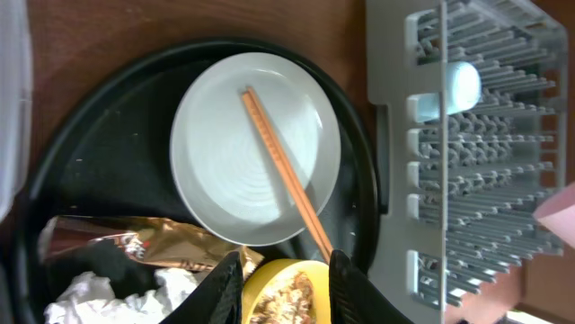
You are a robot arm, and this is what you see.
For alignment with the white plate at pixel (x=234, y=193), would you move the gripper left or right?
Looks like left.

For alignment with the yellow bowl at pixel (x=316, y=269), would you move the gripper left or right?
Looks like right.

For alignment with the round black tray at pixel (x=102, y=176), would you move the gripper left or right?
Looks like left.

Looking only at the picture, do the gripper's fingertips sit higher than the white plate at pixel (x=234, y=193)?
No.

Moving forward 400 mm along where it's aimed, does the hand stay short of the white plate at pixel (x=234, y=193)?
No

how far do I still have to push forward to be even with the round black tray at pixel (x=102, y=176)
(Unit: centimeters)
About 12.6 cm along the axis.

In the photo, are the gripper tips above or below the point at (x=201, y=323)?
The gripper tips appear above the point at (x=201, y=323) in the photo.

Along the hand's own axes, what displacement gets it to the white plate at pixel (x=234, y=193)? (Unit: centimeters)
It's 5.2 cm left, 8.2 cm down and 17.3 cm forward in the gripper's frame.

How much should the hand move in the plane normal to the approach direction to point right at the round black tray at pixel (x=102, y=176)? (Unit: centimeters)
You'd move 14.4 cm left and 3.7 cm down.

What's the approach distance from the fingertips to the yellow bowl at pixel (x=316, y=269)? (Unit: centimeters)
15.3 cm from the fingertips.

